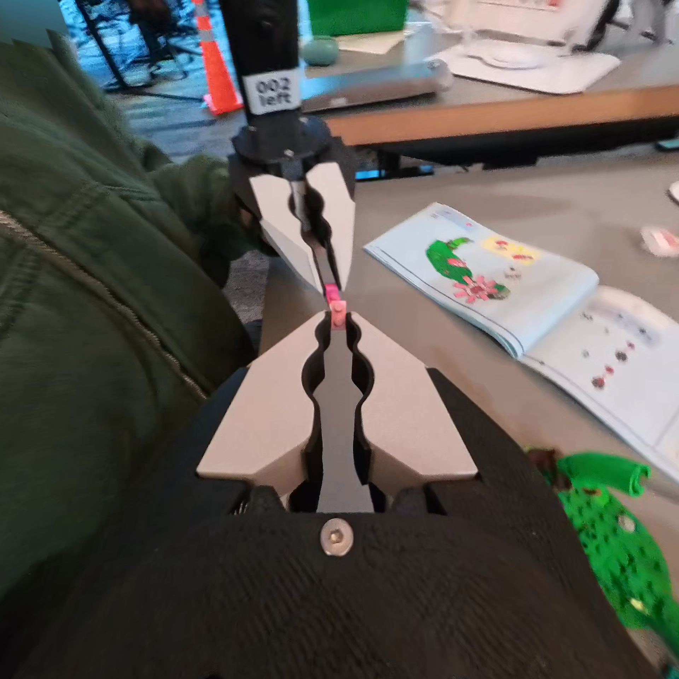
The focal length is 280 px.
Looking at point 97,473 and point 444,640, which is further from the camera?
point 97,473

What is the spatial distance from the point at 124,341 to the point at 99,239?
5.8cm

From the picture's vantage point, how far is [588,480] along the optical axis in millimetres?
141

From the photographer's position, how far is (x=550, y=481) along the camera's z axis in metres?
0.158

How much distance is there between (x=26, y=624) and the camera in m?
0.112

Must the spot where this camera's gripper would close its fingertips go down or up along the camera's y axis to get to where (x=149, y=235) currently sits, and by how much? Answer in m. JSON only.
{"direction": "up", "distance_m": 0.055}

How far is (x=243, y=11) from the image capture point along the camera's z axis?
0.513 ft

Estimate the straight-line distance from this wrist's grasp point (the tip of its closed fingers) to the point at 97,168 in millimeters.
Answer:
175

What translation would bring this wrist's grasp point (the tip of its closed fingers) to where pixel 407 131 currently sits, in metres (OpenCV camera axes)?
(0.087, -0.249, 0.206)

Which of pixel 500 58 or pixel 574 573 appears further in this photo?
pixel 500 58

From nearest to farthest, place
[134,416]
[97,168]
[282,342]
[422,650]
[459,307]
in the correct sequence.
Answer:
1. [422,650]
2. [282,342]
3. [134,416]
4. [97,168]
5. [459,307]

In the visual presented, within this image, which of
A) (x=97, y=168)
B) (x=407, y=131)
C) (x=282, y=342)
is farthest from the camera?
(x=407, y=131)

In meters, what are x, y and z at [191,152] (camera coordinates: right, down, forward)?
(-1.075, -1.358, 2.073)

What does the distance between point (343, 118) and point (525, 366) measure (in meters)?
0.343

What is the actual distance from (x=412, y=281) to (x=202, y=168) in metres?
0.228

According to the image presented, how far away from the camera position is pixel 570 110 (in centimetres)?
34.8

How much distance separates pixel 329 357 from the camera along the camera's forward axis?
255mm

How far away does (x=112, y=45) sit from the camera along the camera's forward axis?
345.3 cm

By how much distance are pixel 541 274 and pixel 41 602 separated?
39.3cm

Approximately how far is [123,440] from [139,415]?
16mm

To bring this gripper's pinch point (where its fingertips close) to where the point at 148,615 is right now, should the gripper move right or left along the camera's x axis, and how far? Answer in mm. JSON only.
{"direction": "left", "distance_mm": 28}

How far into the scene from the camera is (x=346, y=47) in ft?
1.690

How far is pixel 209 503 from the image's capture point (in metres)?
0.059

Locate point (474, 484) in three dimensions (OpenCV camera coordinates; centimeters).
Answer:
(3.0, 3.2, 6.2)

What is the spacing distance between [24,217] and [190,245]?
0.417 ft

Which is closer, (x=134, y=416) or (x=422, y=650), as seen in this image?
(x=422, y=650)

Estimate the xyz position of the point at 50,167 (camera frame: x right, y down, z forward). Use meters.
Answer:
(-0.146, -0.087, 0.145)
